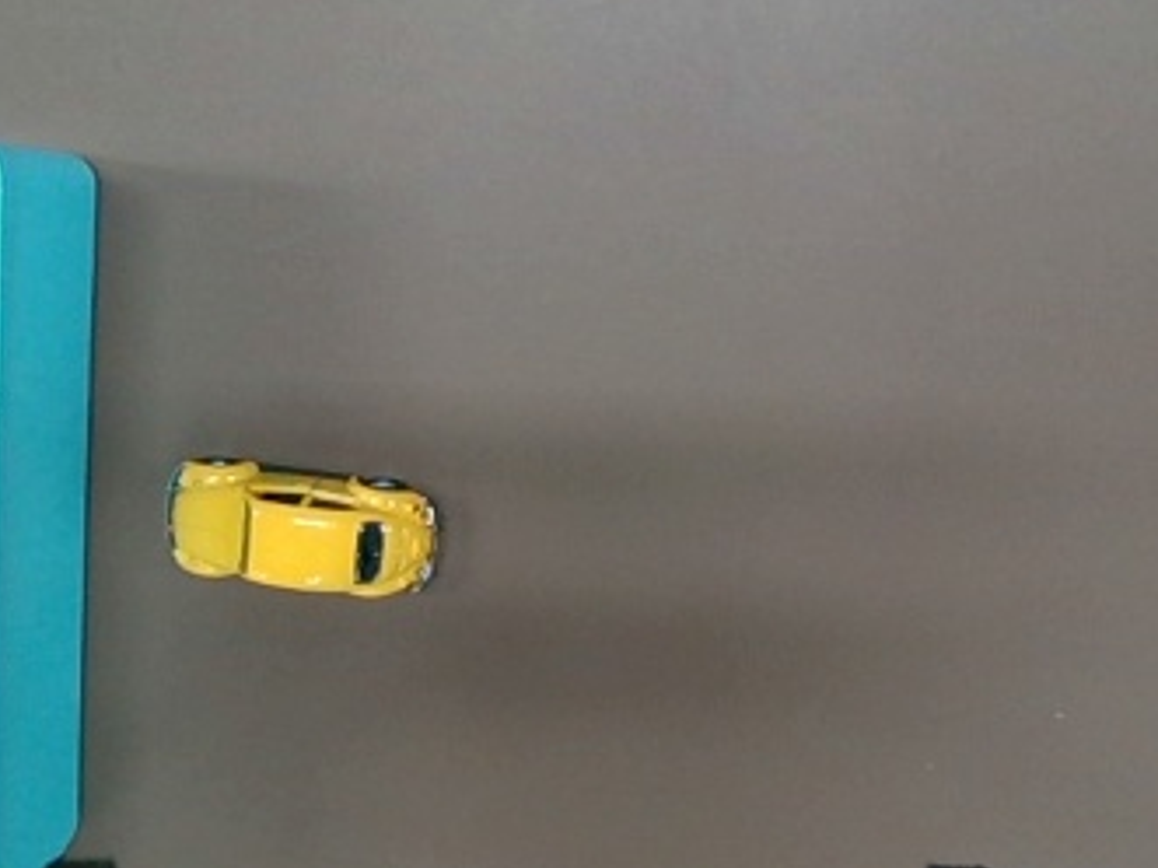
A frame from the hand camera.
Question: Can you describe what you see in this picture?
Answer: A yellow toy car sits on a plain grey-brown surface, with part of a flat teal object with rounded corners at the left edge.

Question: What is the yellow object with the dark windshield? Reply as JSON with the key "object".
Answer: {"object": "toy car"}

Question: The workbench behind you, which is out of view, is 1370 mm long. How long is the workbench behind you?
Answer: The workbench behind me is 1370 mm long.

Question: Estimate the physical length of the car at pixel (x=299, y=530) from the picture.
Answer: ~0.108 m.

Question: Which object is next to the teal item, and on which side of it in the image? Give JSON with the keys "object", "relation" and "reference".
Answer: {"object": "yellow toy car", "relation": "to the right of", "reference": "teal item"}

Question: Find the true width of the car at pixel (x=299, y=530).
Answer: ~0.046 m.

